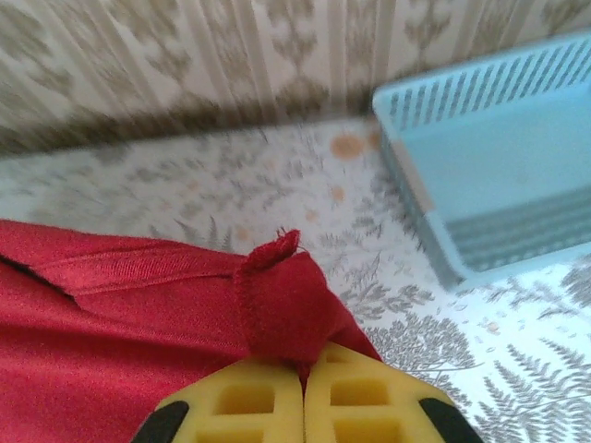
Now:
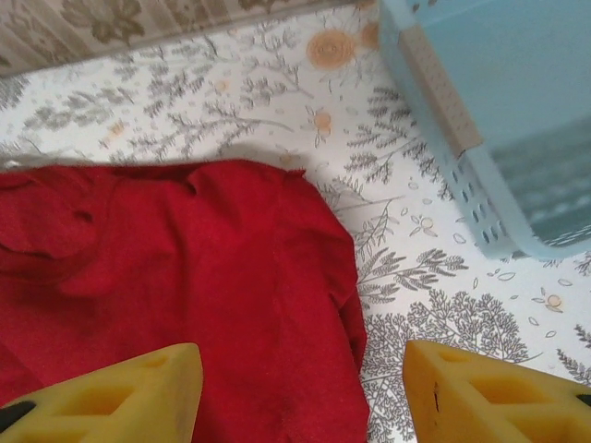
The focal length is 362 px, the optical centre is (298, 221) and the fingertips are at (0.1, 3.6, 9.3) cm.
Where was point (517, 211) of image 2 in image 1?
[454, 250]
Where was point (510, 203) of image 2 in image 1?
[449, 243]
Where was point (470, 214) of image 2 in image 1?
[434, 260]
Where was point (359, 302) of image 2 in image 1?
[353, 318]
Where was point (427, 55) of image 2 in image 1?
[404, 157]
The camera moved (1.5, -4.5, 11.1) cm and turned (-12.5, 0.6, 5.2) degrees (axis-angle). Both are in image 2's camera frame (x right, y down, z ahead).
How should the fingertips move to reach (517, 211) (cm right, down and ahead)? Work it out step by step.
Same point in image 1: (454, 250)
Lens distortion: small
With the camera's turn undone = (454, 250) rotated by (12.5, -0.6, -5.2) degrees = (450, 157)
Parallax in x = 450 - 517 = -67 px
Pixels from centre = 450 - 298 = 152 px
Depth = (focal length · move right - pixels from centre · move ahead) / parallax = (362 · 1.5 - 152 · 11.1) / (-67) = (543 - 1687.2) / (-67) = -1144.2 / (-67) = 17.1 cm
Right of the camera ≈ 10.5 cm
Down from the camera ≈ -0.5 cm
From the fingertips = (right, down, depth) - fingertips = (10.5, -0.5, 17.1) - (0.1, 3.6, 9.3) = (10.4, -4.1, 7.8) cm
Between the fingers? no
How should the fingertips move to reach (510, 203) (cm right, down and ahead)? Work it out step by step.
Same point in image 1: (449, 243)
Lens distortion: small
With the camera's turn undone = (449, 243) rotated by (12.5, -0.6, -5.2) degrees = (445, 150)
Parallax in x = 445 - 510 = -65 px
Pixels from centre = 445 - 298 = 147 px
Depth = (focal length · move right - pixels from centre · move ahead) / parallax = (362 · 1.5 - 147 · 11.1) / (-65) = (543 - 1631.7) / (-65) = -1088.7 / (-65) = 16.7 cm
Right of the camera ≈ 9.9 cm
Down from the camera ≈ -0.8 cm
From the fingertips = (right, down, depth) - fingertips = (9.9, -0.8, 16.7) - (0.1, 3.6, 9.3) = (9.8, -4.4, 7.4) cm
Between the fingers? no
